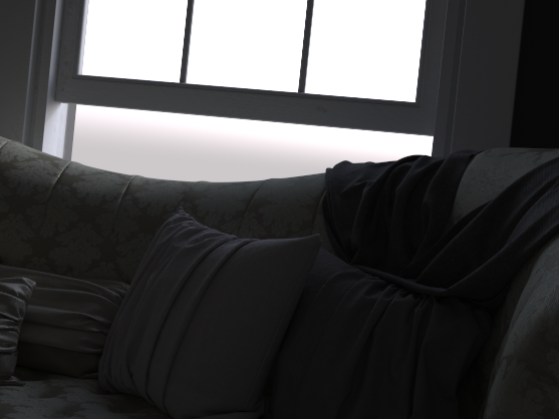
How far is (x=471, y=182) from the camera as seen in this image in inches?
81.4

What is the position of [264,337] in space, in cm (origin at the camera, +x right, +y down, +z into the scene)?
(-3, 28, 197)

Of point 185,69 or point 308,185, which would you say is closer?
point 308,185

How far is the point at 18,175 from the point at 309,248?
3.41 feet

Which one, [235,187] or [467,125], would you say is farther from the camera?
[467,125]

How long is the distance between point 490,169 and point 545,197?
0.33 metres

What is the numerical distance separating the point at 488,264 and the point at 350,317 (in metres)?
0.35

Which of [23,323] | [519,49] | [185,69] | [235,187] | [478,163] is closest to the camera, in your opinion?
[478,163]

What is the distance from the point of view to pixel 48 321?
2260mm

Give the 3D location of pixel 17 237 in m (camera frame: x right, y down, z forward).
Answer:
(-0.72, 0.08, 2.52)

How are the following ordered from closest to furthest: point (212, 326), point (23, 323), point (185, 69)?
point (212, 326) < point (23, 323) < point (185, 69)

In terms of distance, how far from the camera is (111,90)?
3159 millimetres

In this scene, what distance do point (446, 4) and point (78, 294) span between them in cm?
147

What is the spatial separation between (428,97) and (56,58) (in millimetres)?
1326

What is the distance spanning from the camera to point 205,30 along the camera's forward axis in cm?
309

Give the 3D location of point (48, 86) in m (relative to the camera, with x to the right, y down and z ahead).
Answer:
(-0.81, -0.43, 3.17)

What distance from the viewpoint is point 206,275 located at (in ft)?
6.65

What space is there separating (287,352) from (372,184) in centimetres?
51

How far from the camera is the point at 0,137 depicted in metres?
2.78

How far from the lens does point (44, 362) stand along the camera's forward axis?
2.25 metres

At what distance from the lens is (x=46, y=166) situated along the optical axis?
2.65 metres

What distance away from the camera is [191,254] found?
6.91 ft

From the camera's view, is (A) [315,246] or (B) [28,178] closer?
(A) [315,246]
